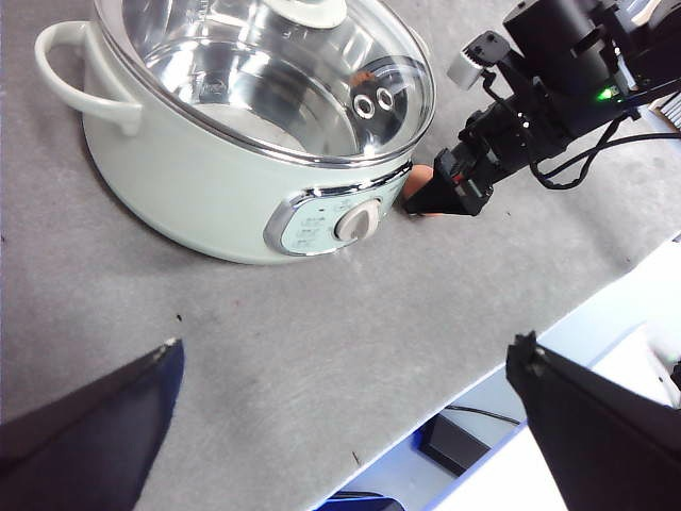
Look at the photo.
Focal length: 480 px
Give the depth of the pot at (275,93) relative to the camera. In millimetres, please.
451
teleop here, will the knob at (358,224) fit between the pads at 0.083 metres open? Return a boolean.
true
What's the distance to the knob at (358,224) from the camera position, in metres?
0.340
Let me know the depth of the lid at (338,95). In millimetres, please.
436
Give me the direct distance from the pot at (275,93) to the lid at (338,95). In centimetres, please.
6.2
